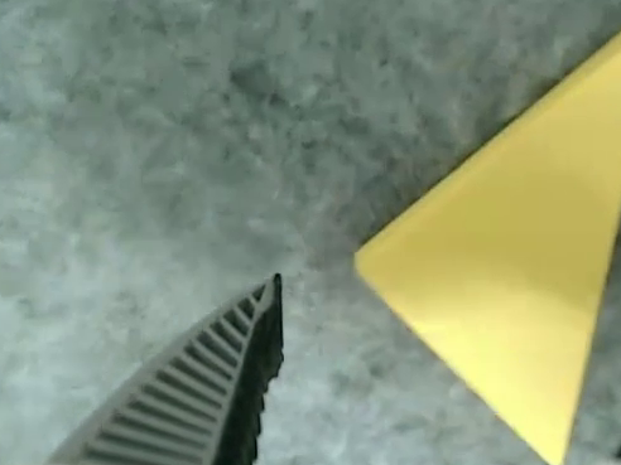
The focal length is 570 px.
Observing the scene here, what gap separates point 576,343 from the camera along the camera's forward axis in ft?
0.40

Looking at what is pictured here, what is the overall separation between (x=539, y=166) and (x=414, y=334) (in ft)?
0.15

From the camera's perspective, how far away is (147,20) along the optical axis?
110 mm

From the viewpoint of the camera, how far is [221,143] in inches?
4.64

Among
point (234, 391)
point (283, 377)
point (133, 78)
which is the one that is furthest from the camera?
point (283, 377)

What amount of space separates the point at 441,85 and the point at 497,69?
0.036 ft

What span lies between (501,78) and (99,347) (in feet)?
0.36

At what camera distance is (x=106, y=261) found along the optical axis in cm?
13.2

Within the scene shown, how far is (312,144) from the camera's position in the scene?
11.6cm

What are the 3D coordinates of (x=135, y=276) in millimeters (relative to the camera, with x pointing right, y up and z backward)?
(-39, -10, -132)

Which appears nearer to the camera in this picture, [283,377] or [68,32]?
[68,32]

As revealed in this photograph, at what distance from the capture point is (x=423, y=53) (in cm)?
10.7

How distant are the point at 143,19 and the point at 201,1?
12 mm

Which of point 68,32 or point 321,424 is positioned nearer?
point 68,32

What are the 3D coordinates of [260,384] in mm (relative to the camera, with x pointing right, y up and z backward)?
(-9, -28, -105)

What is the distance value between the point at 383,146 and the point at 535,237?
0.04 meters

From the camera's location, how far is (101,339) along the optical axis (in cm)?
14.0

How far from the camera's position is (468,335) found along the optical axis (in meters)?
0.12

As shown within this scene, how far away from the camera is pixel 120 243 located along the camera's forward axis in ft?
0.42

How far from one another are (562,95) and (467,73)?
1.8 centimetres

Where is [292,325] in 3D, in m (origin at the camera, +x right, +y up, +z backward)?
(-0.004, -0.022, -0.133)

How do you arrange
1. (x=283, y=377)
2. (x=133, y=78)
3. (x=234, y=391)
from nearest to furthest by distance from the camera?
(x=234, y=391) → (x=133, y=78) → (x=283, y=377)

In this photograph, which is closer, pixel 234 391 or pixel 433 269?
pixel 234 391
